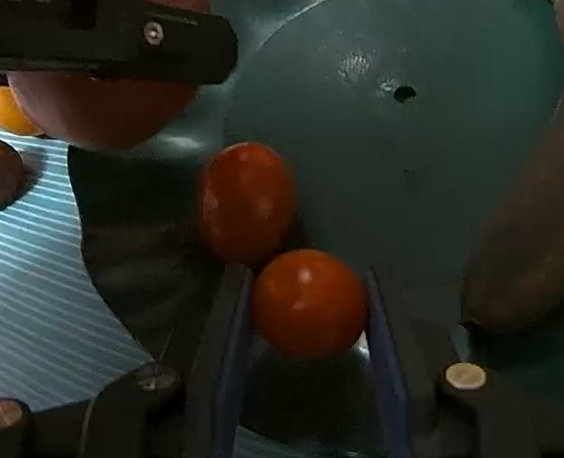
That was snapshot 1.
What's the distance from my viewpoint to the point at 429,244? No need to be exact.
About 15 cm
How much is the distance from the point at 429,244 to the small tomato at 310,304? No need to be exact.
About 5 cm
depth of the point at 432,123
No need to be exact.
About 16 cm
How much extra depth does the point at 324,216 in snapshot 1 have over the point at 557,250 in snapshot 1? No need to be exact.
About 5 cm
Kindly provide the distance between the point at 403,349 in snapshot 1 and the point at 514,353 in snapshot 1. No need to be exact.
About 5 cm
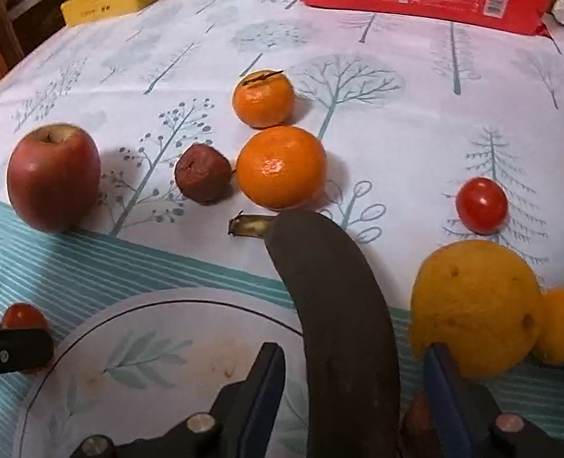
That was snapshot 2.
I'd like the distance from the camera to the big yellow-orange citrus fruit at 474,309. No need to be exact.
About 11 cm
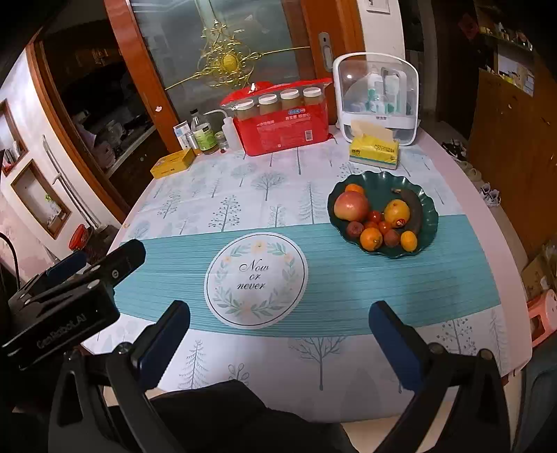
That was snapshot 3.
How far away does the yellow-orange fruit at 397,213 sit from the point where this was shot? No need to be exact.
About 35 cm
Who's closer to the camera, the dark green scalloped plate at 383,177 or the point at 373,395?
The point at 373,395
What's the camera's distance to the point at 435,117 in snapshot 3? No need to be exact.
About 212 cm
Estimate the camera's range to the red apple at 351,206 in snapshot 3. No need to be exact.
About 37 cm
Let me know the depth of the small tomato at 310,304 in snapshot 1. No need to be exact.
About 11 cm
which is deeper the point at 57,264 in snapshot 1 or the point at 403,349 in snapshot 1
The point at 57,264 in snapshot 1
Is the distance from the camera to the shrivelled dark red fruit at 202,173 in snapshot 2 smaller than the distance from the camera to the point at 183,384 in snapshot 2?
No
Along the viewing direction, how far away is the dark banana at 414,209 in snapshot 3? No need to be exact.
About 36 cm
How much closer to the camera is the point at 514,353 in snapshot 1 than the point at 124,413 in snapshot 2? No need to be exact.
2 cm
